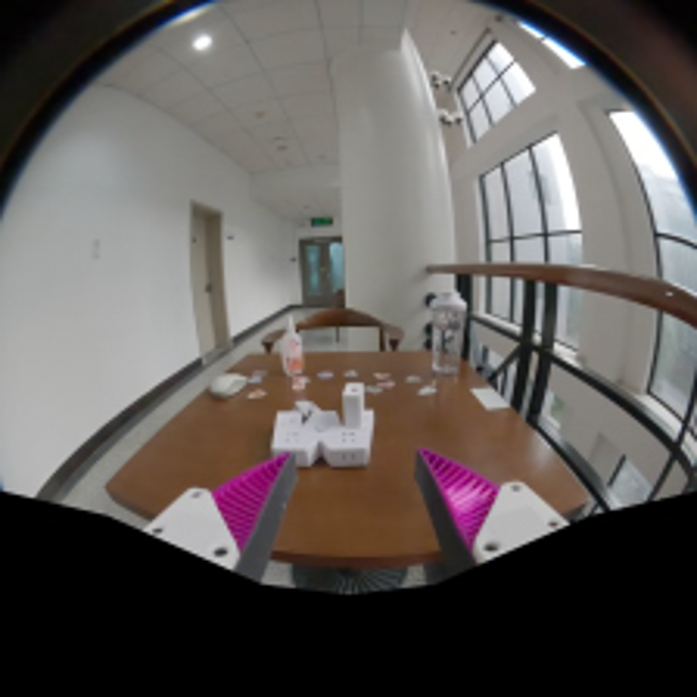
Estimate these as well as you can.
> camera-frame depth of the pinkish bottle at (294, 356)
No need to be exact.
about 2 feet
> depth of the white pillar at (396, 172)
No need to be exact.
about 5 feet
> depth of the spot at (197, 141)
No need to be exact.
about 8 feet
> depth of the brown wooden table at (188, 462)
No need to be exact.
about 1 foot
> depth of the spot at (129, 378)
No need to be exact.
about 6 feet
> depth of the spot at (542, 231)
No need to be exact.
about 12 feet
